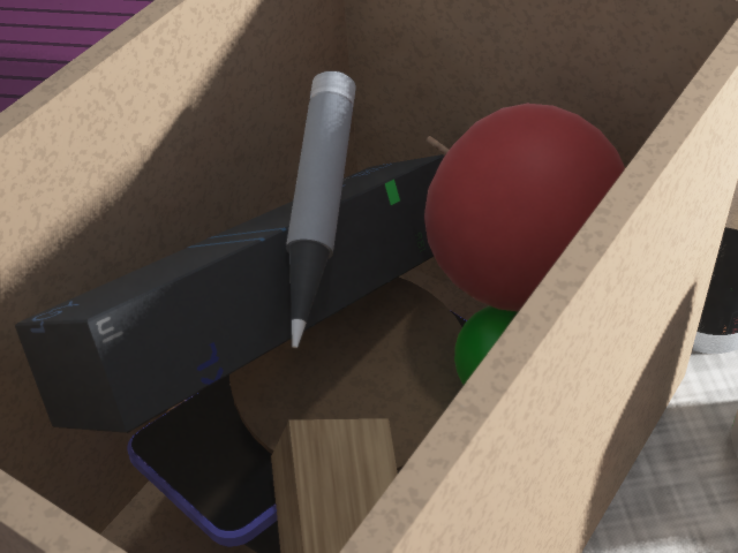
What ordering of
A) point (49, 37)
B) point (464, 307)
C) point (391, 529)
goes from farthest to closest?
1. point (49, 37)
2. point (464, 307)
3. point (391, 529)

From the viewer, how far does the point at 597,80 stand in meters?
0.44

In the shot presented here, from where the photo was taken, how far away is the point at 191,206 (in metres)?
0.46

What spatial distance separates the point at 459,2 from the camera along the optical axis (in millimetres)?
455

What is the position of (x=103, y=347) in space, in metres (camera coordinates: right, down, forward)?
(-0.082, 0.022, 0.331)

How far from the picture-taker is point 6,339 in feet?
1.28

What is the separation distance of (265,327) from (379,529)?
14.8 cm

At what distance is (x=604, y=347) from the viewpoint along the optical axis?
0.35 metres

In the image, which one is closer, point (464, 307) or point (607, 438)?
point (607, 438)

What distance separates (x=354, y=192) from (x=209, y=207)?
76mm

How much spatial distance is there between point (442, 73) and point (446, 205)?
0.12m

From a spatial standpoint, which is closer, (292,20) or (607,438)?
(607,438)

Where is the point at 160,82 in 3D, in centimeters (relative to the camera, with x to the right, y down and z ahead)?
(-7.9, -7.4, 40.6)

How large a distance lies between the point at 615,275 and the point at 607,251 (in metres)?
0.02

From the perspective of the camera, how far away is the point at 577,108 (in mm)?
455

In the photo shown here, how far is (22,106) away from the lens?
360 mm

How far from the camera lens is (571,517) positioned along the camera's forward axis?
0.42 m

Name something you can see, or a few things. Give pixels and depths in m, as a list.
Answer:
- box (217, 304): 0.365 m
- marker (318, 190): 0.389 m
